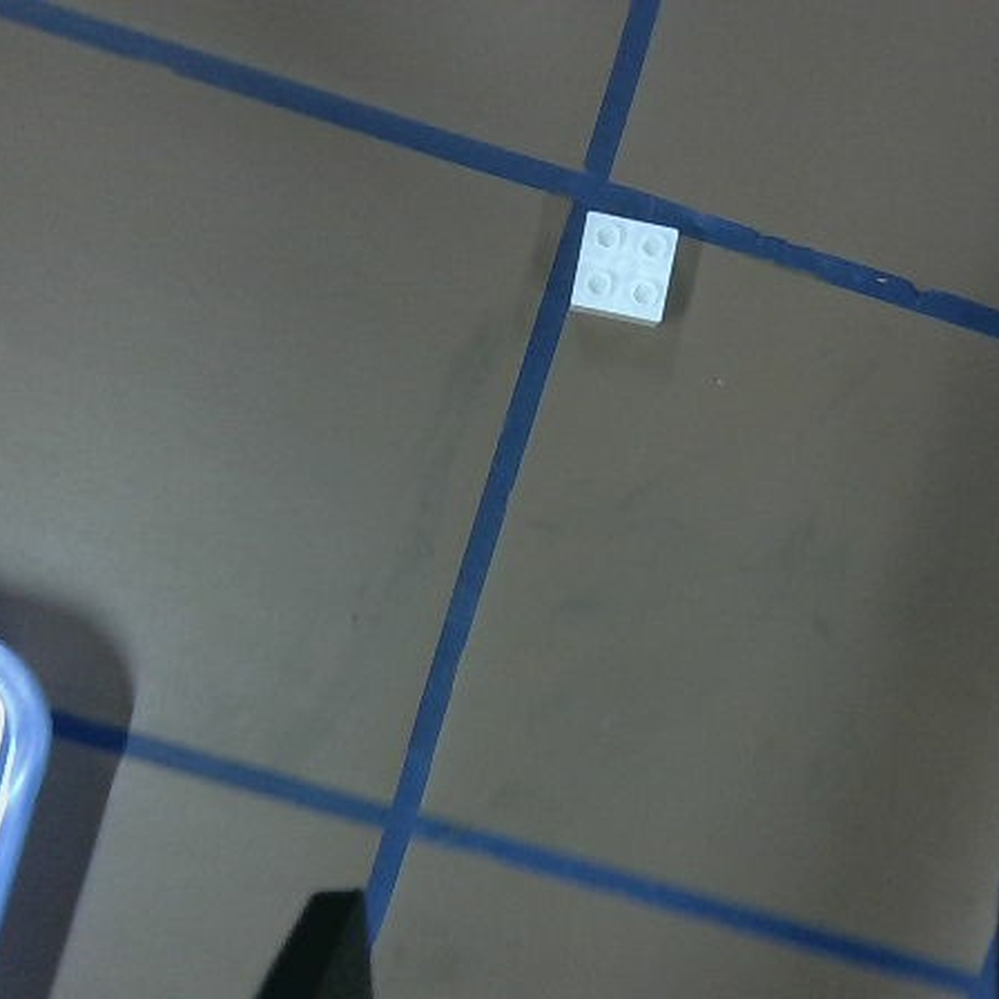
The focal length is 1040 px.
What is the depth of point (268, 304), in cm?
36.9
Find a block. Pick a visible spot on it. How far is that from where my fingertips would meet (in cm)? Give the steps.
Where the fingertips would meet: at (676, 908), depth ≈ 16.0 cm
Block: at (627, 255), depth ≈ 35.5 cm
Ahead = object depth - fingertip depth = 35.5 - 16.0 = 19.5 cm
Right of the fingertips ≈ -0.2 cm
Down from the fingertips ≈ -15.3 cm
Total distance = sqrt(ahead^2 + right^2 + down^2) = sqrt(19.5^2 + (-0.2)^2 + (-15.3)^2) = 24.8 cm
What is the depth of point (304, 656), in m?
0.381
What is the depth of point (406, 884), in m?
0.391
